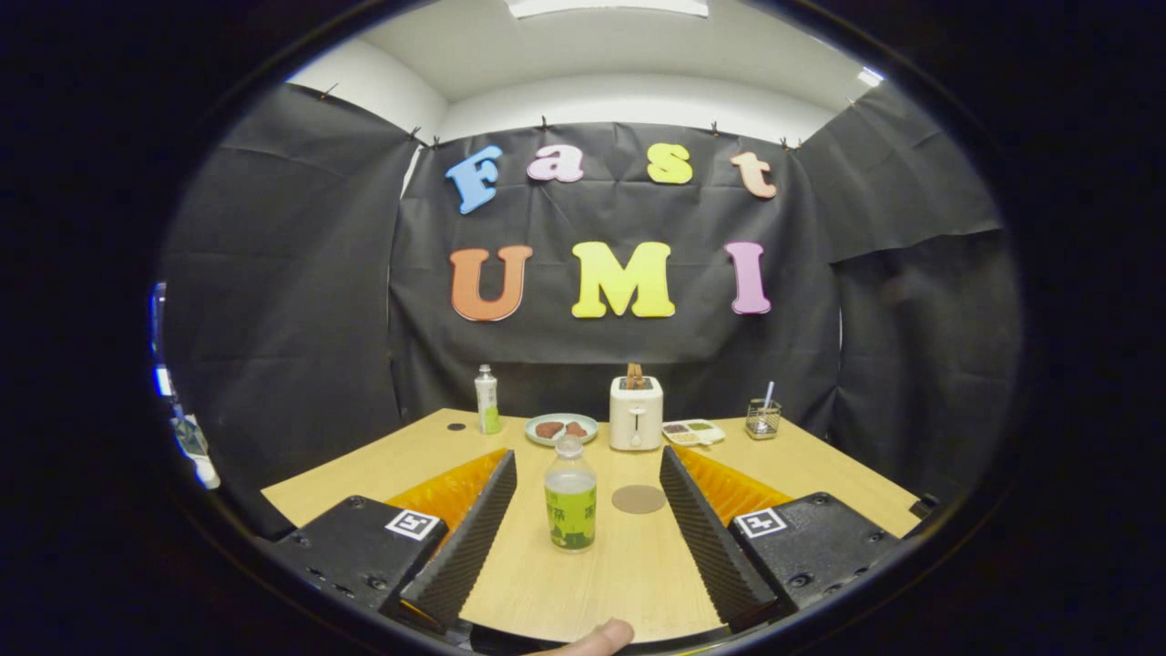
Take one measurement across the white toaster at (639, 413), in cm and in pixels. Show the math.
Real span: about 11.8 cm
Edge pixels: (609, 413), (662, 413)
Apparent span = 662 - 609 = 53 px
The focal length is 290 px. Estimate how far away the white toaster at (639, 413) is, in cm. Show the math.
Distance from the camera = focal length * real span / apparent span = 290 * 11.8 / 53 = 64.6 cm
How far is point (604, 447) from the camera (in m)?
0.651
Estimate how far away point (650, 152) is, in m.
1.001
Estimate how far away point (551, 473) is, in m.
0.283
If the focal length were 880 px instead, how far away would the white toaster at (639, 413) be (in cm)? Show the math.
Distance from the camera = focal length * real span / apparent span = 880 * 11.8 / 53 = 195.9 cm
